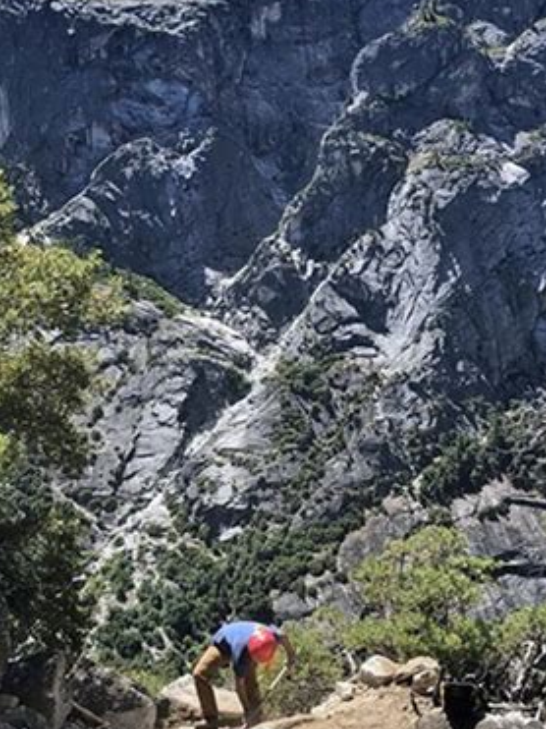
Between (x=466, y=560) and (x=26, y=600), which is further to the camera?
(x=466, y=560)

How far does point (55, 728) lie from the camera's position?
1263 centimetres

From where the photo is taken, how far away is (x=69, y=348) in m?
16.6

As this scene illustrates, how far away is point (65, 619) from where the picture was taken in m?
14.5

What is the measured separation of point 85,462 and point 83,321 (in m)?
2.63

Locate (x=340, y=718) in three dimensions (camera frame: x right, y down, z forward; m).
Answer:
(0.93, 4.79, 13.21)

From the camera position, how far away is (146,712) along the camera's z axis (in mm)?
14614

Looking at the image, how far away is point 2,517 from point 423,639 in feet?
22.6

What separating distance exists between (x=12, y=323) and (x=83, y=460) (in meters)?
2.94

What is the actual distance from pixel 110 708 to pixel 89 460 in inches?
199

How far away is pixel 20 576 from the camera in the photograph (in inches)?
569

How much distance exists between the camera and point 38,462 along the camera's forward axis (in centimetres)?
1795

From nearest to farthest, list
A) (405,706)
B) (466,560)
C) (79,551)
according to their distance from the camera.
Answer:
(405,706) → (79,551) → (466,560)

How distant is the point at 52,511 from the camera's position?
1556 cm

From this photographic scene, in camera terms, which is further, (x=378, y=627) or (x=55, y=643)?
(x=378, y=627)

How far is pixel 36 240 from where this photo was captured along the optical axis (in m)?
19.4

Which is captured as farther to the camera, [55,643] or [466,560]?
[466,560]

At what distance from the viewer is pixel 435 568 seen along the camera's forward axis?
19495mm

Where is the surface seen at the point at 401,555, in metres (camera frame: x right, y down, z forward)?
(3.03, 4.47, 22.65)

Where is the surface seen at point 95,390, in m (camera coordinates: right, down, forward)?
(-3.30, 0.46, 17.96)

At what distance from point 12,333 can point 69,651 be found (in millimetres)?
5296

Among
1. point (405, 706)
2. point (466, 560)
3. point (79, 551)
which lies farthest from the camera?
point (466, 560)

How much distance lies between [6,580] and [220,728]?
4672 millimetres
